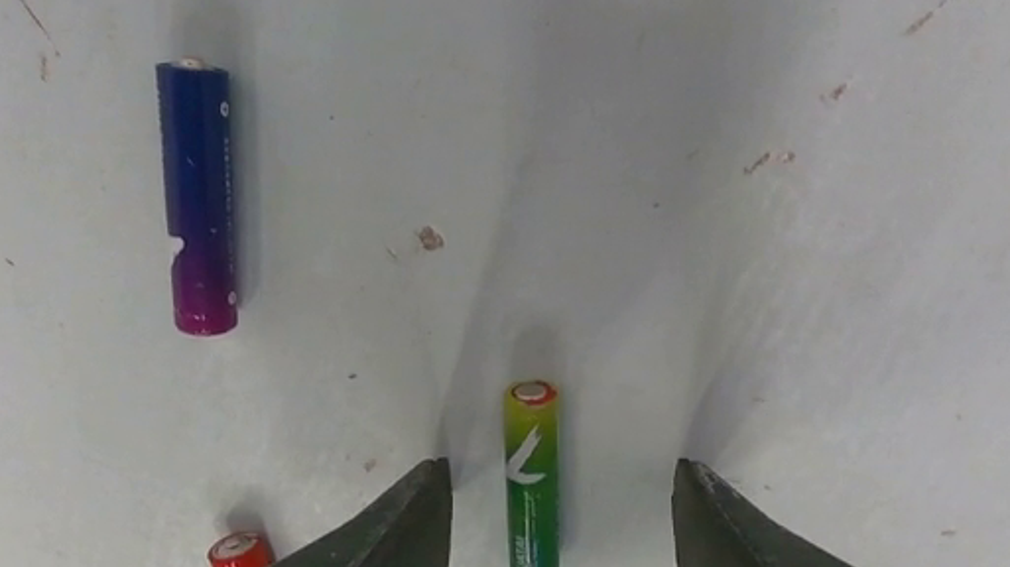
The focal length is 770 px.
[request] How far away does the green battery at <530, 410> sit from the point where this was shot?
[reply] 14.1 cm.
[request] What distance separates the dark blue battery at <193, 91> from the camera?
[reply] 11.5 cm.
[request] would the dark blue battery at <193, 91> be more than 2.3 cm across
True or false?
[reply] False.
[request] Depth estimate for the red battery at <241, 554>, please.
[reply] 15.2 cm.
